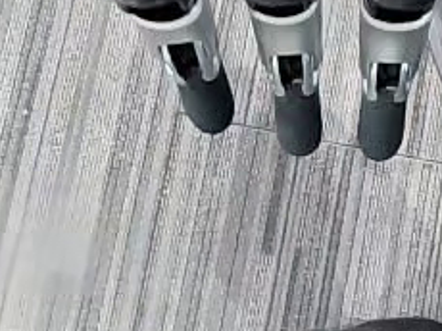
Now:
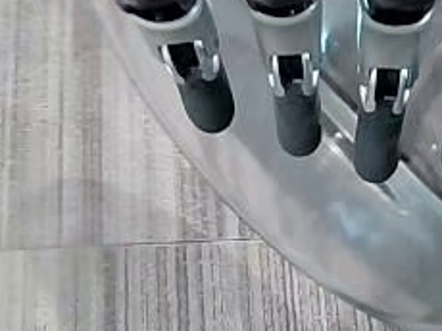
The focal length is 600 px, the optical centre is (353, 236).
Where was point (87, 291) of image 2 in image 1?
[260, 172]
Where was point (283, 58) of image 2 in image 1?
on the gripper
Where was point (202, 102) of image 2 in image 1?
on the gripper
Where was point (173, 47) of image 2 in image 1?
on the gripper
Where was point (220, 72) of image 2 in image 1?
on the gripper
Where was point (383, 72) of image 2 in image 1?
on the gripper
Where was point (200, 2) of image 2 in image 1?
on the gripper
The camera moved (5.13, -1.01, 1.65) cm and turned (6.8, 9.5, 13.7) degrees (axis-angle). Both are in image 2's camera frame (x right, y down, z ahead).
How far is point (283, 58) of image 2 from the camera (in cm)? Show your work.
Same point in image 1: it moves with the camera, so can't triangulate
Depth ≈ 15.1 cm
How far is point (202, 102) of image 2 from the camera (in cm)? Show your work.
Same point in image 1: it moves with the camera, so can't triangulate
Depth ≈ 16.6 cm
